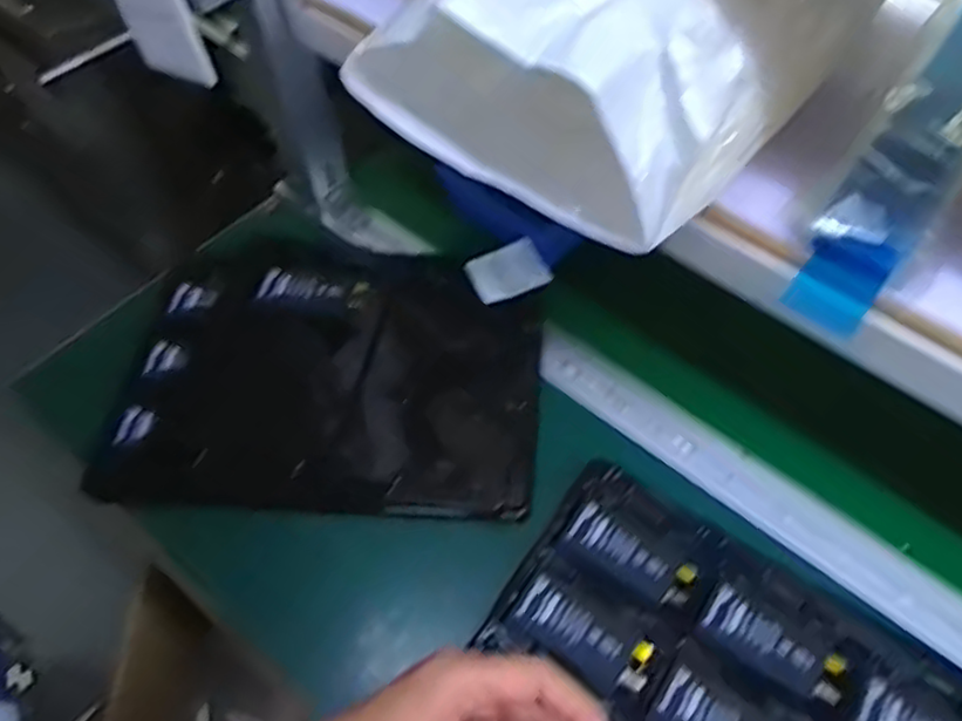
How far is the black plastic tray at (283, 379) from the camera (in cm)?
64.1
